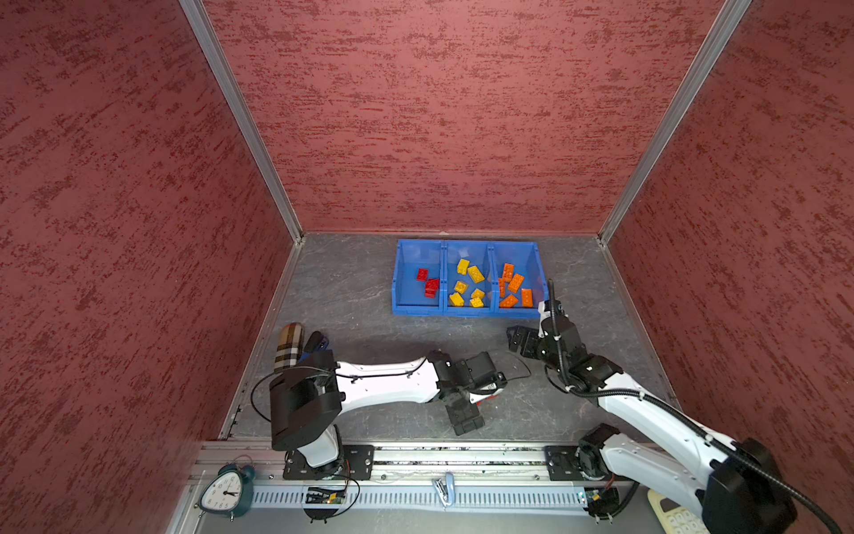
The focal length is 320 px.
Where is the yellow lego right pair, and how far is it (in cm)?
(460, 286), 106.9 cm
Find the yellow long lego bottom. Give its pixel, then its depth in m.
(475, 274), 1.099 m
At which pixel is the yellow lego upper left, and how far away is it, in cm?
(457, 301), 101.2 cm
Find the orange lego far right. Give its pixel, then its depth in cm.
(508, 271), 110.6 cm
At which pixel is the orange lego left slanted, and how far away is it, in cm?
(510, 301), 104.1 cm
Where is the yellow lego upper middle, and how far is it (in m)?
(463, 264), 1.121 m
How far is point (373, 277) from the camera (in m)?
1.111
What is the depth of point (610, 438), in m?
0.656
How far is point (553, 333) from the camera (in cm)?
62.8
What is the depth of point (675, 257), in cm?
90.2
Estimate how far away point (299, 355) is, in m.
0.903
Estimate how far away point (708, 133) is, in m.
0.798
